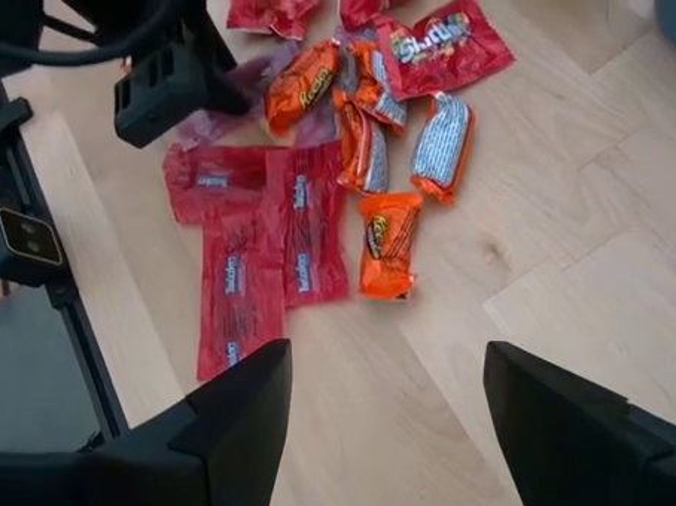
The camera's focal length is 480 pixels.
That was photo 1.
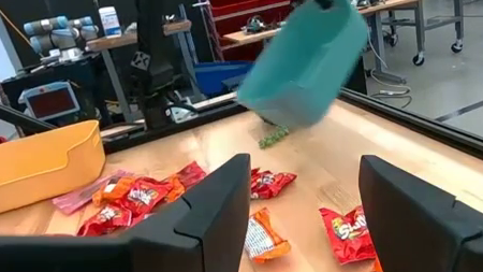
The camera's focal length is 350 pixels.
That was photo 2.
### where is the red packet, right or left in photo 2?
right

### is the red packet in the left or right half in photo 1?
right

